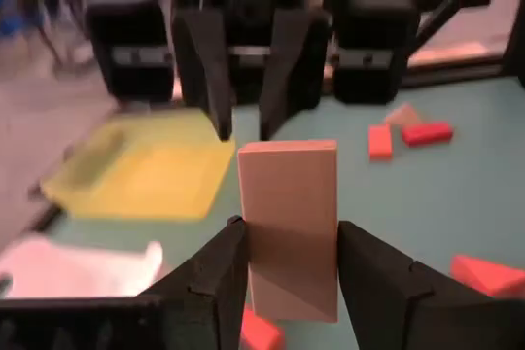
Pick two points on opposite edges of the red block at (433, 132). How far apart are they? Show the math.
Real size ≈ 6.7 cm
Edges: (403, 138), (452, 129)
Apparent size = √((452 - 403)² + (138 - 129)²) = 50 px
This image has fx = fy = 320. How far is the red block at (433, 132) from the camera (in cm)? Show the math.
Distance = focal length · real size / apparent size = 320 · 6.7 / 50 = 42.9 cm
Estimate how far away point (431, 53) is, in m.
0.604
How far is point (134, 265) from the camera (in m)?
0.336
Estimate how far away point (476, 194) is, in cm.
36.3
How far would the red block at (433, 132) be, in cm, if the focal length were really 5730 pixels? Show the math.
Distance = focal length · real size / apparent size = 5730 · 6.7 / 50 = 767.8 cm
